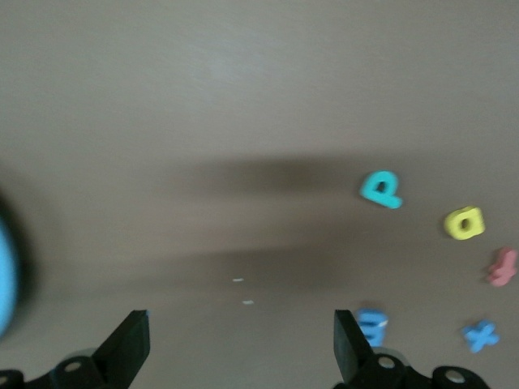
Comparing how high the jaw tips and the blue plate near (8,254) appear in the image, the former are lower.
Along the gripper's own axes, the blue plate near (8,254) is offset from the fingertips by 19.1 centimetres left, 1.0 centimetres up and 8.4 centimetres forward.
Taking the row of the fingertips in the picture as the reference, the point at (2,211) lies above it.
